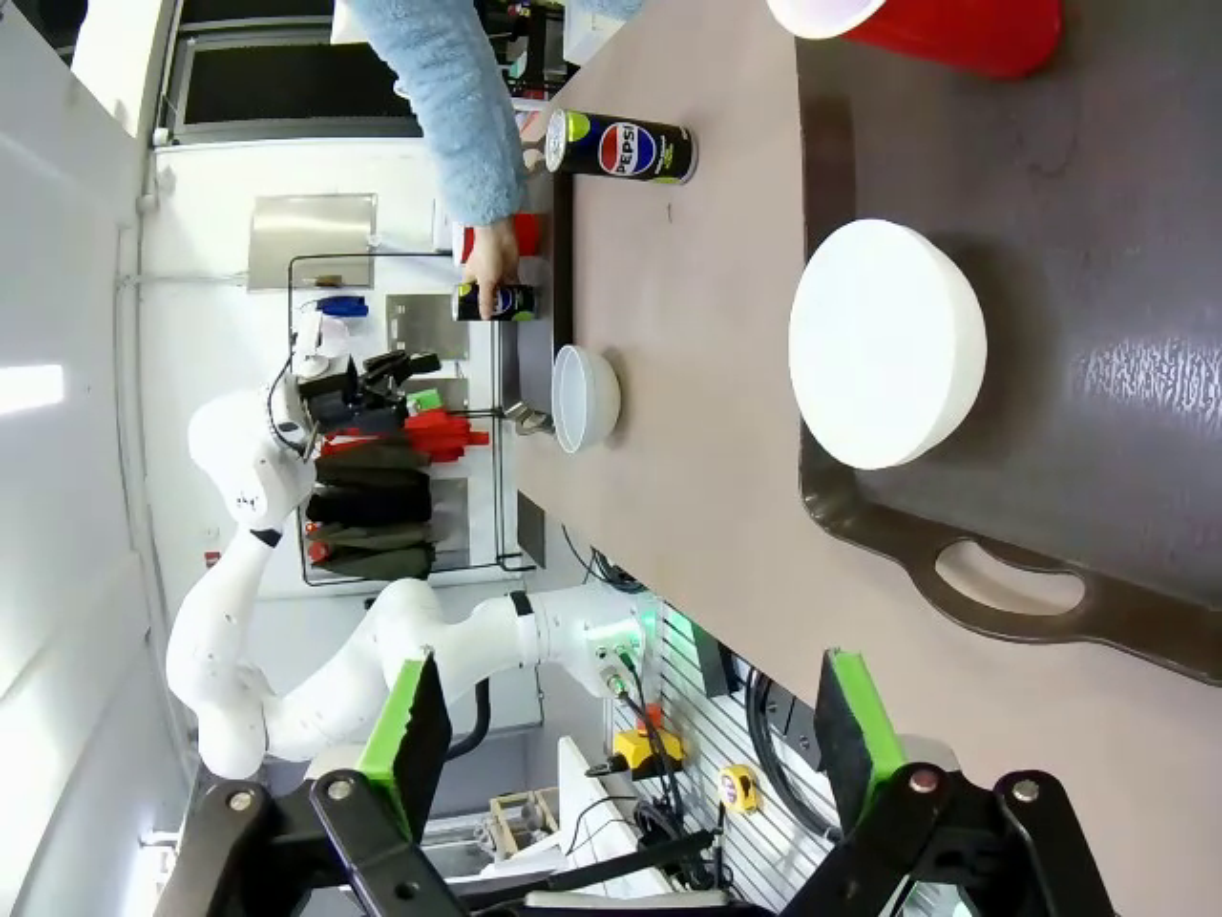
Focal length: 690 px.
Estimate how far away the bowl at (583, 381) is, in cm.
69.0
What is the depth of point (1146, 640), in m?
0.196
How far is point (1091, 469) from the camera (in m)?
0.239
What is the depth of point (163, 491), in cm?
361.8
